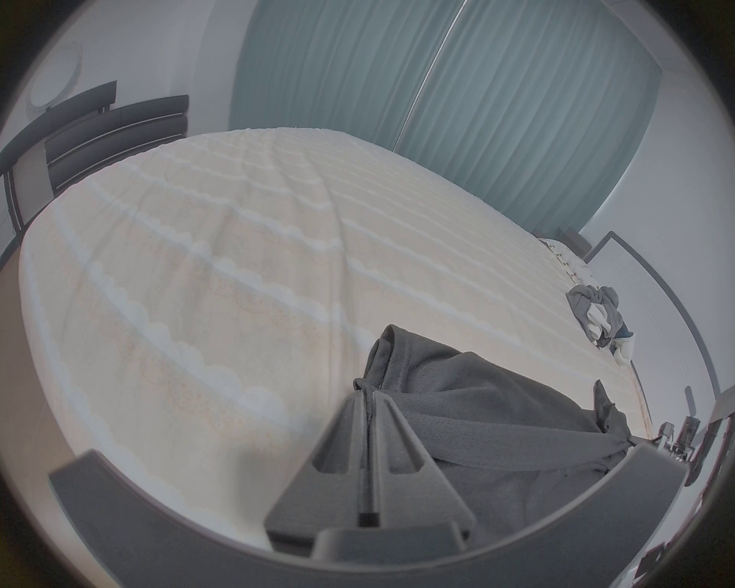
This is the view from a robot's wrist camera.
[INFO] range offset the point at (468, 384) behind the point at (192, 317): 3.7 cm
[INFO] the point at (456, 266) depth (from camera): 28.8 cm
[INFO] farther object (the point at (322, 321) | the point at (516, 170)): the point at (516, 170)
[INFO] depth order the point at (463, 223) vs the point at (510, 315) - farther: the point at (463, 223)
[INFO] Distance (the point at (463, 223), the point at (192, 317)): 55.2 cm
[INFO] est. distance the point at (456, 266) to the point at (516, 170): 152.9 cm
